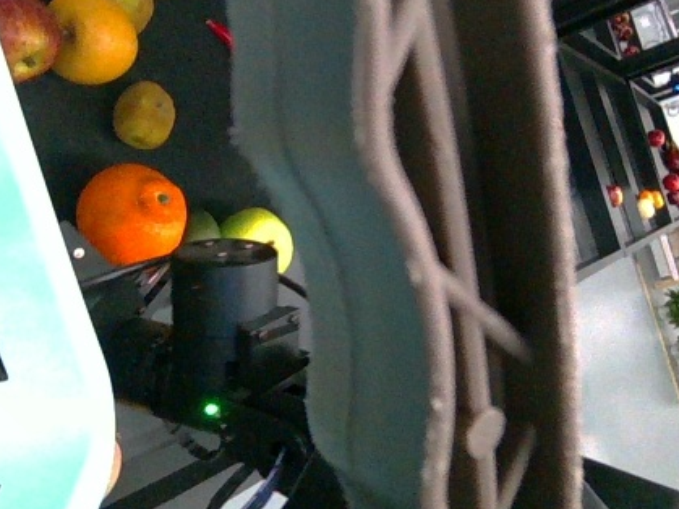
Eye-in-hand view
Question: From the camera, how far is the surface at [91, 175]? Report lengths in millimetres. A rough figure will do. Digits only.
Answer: 568

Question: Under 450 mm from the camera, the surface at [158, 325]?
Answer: yes

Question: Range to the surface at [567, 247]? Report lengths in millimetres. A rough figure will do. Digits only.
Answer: 68

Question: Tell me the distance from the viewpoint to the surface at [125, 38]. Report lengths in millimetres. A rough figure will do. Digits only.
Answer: 554

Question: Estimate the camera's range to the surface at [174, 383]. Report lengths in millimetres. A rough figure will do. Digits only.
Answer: 326

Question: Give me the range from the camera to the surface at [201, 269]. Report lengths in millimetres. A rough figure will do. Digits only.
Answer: 318

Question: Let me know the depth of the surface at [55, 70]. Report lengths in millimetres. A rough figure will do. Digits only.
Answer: 549

